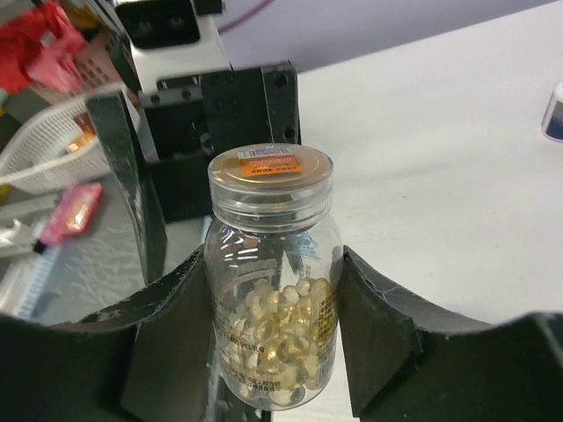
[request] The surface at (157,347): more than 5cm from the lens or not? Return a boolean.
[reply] True
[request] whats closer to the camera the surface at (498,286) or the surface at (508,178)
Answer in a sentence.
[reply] Comparing the surface at (498,286) and the surface at (508,178), the smaller distance from the camera belongs to the surface at (498,286).
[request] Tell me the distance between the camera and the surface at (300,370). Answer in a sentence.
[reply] The z-distance from the camera to the surface at (300,370) is 11.3cm.
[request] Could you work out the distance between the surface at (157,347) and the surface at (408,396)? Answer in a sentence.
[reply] Between the surface at (157,347) and the surface at (408,396), the distance is 5.2cm.
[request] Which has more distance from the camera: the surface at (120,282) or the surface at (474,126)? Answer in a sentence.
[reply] Checking the surface at (474,126) against the surface at (120,282), the farther from the camera turns out to be the surface at (120,282).
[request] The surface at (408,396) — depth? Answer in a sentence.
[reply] The distance from the camera to the surface at (408,396) is 6.8cm.
